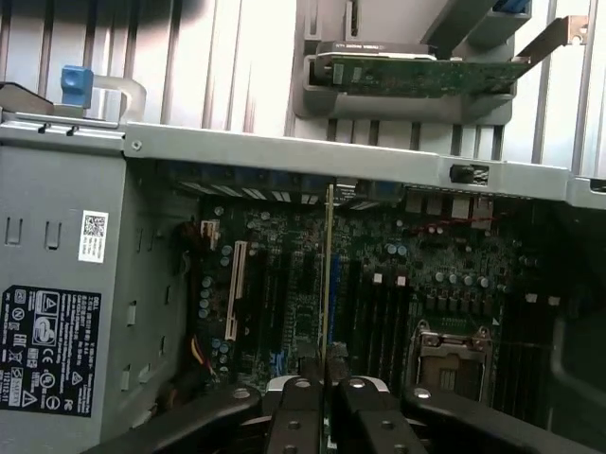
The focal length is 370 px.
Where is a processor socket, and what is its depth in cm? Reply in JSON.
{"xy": [447, 361], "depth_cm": 33.2}
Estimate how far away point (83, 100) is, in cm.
19.1
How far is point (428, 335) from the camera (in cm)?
33.1
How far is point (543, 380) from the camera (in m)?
0.34
